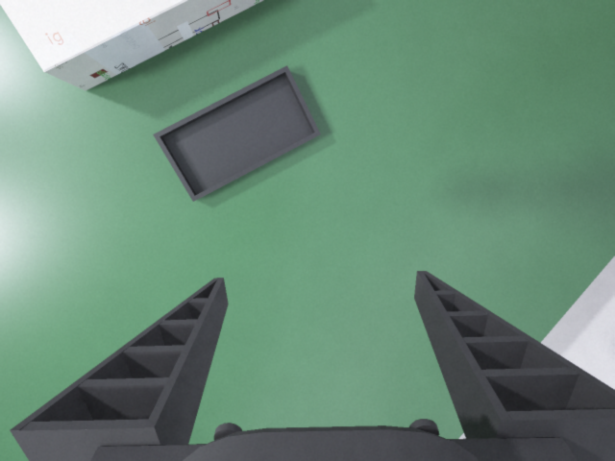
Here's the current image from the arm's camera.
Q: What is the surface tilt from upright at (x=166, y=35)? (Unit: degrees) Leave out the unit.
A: 0
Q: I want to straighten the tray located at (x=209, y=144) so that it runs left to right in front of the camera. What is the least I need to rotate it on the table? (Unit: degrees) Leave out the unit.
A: 27
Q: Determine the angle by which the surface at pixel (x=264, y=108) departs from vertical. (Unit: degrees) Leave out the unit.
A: 90
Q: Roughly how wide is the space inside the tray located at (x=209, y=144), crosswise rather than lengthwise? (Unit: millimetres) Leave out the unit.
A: 44
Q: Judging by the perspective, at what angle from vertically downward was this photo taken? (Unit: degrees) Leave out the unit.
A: 13
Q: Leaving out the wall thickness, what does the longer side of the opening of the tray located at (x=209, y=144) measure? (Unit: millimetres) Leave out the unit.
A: 95
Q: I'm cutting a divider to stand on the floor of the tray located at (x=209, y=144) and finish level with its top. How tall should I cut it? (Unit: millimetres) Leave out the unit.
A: 9
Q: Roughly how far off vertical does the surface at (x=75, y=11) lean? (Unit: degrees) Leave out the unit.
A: 90
